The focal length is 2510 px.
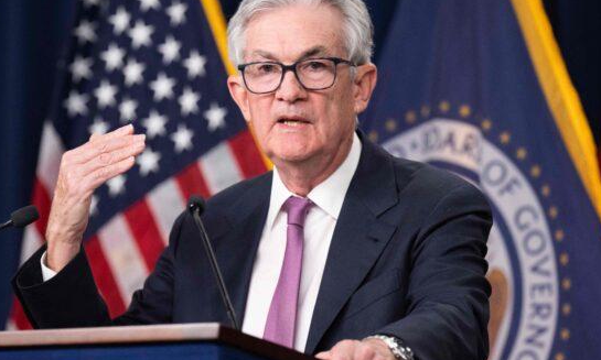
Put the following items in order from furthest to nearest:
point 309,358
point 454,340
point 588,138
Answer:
point 588,138
point 454,340
point 309,358

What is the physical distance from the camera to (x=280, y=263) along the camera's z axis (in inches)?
205

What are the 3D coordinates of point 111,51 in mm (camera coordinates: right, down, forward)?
(-710, -486, 9451)

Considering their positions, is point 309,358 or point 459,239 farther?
point 459,239

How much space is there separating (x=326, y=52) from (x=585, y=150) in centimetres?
299

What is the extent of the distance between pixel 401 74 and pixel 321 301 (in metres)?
3.97

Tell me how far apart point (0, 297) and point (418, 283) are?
5.81 meters

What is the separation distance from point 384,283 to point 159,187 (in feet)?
14.8

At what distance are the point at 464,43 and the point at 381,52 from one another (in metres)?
0.98

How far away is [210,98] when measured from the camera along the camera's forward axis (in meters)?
9.25

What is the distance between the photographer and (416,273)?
15.8 ft

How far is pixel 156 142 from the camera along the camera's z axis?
30.6 ft

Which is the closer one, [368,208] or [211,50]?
[368,208]

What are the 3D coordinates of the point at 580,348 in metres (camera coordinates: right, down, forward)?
(0.89, 0.54, 8.00)

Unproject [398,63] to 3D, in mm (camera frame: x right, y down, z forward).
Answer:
(342, -408, 8762)

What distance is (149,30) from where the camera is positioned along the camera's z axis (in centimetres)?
943

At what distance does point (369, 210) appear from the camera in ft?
16.8

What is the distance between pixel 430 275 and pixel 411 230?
228 mm

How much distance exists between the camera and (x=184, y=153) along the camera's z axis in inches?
364

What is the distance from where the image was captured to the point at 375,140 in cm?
869

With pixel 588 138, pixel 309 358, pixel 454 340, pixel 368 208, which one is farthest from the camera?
pixel 588 138

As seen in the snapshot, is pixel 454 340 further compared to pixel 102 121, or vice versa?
pixel 102 121

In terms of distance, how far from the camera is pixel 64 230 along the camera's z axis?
16.6ft
